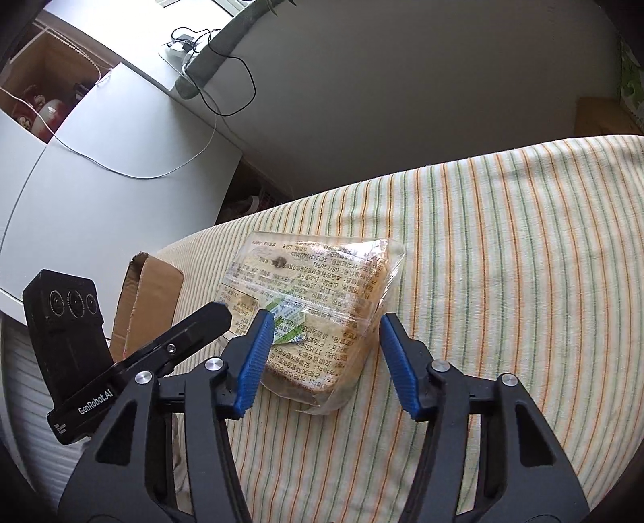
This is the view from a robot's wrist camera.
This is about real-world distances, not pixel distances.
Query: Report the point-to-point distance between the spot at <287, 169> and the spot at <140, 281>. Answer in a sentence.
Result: As the crow flies, the spot at <287, 169> to the spot at <140, 281> is 57.9 cm.
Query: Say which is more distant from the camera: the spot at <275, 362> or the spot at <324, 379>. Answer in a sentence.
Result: From the camera's viewpoint, the farther of the spot at <275, 362> and the spot at <324, 379> is the spot at <275, 362>.
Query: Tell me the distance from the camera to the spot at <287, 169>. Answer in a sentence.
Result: In this image, the depth of the spot at <287, 169> is roughly 73.3 cm.
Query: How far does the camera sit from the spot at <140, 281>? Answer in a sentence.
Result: The image puts the spot at <140, 281> at a depth of 25.1 cm.
